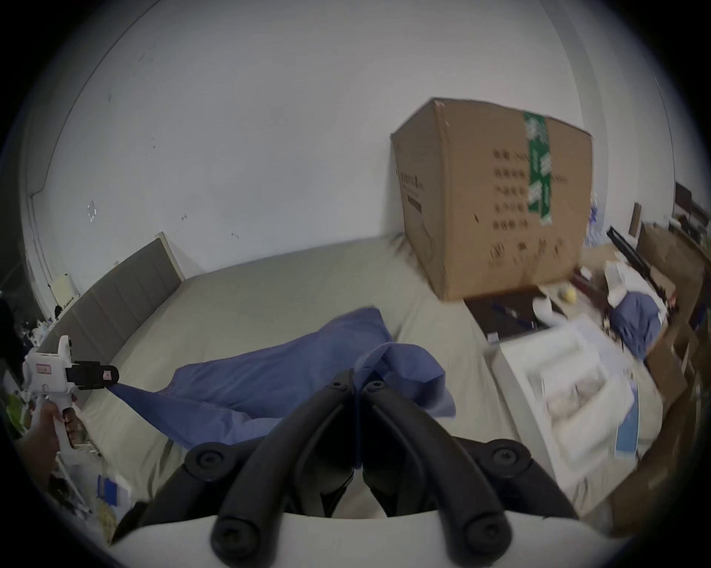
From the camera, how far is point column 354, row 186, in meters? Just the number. 0.931
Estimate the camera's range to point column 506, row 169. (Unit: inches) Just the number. 13.2
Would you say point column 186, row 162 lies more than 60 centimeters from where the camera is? yes
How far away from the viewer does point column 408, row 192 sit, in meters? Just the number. 0.748
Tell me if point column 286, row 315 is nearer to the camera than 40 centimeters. no
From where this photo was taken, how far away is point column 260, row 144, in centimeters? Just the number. 80.5
